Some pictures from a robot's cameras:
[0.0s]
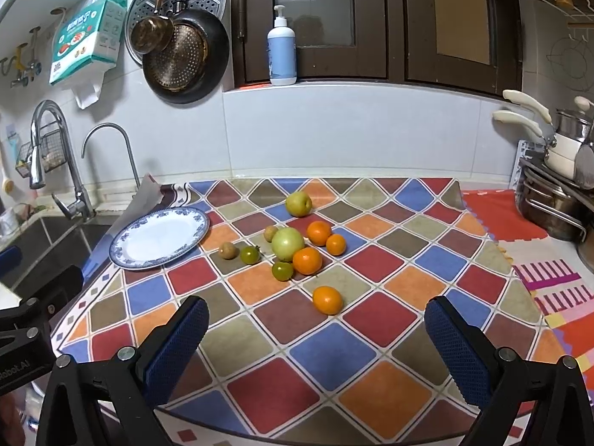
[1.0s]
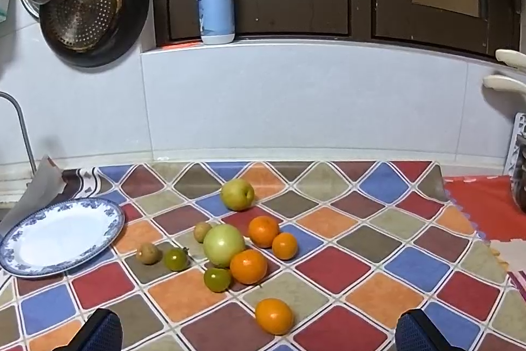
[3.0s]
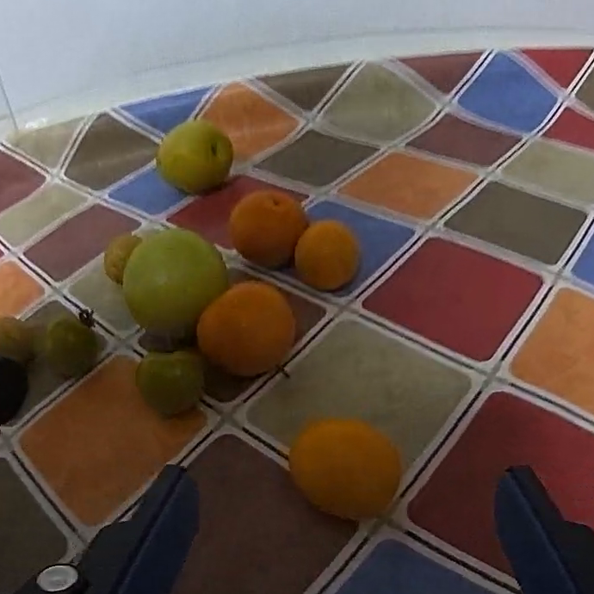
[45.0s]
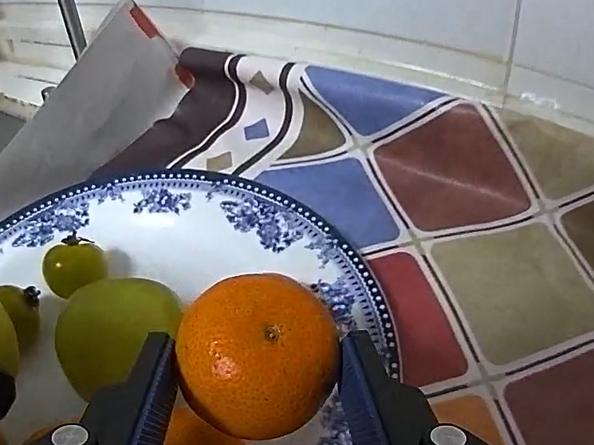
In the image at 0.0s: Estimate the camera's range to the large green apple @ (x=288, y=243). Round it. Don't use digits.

Thirty-seven centimetres.

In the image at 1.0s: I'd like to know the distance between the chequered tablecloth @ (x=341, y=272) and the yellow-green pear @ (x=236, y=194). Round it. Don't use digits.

Twenty centimetres.

